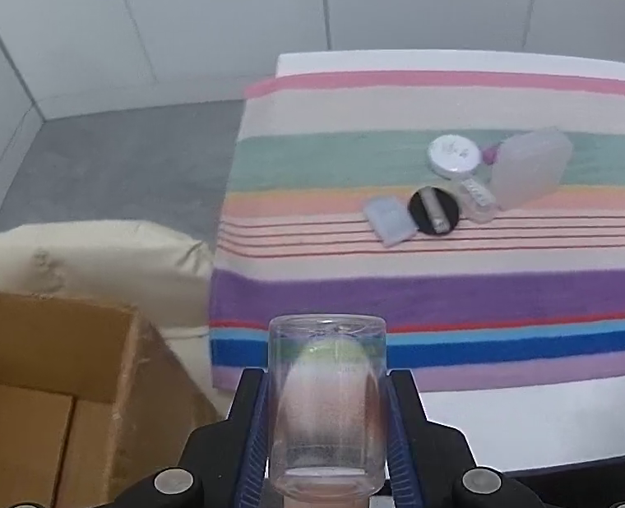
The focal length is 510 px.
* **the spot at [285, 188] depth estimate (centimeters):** 51
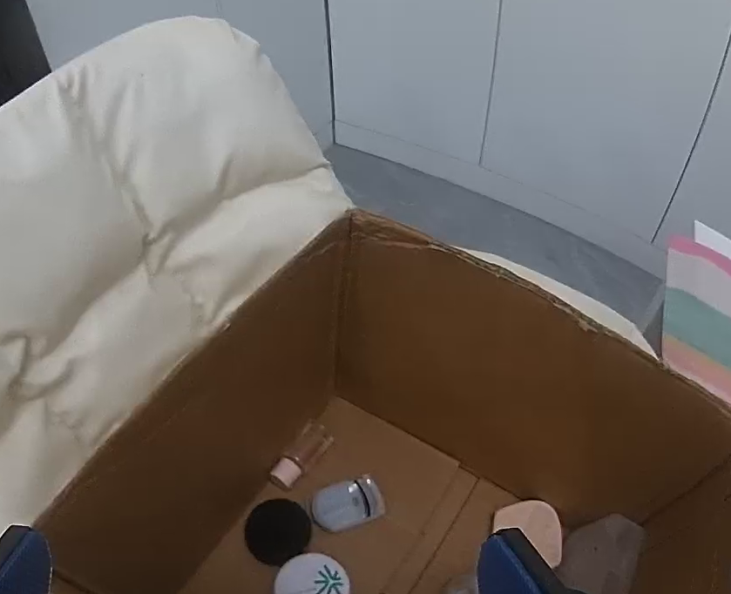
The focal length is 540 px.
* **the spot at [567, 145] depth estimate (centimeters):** 117
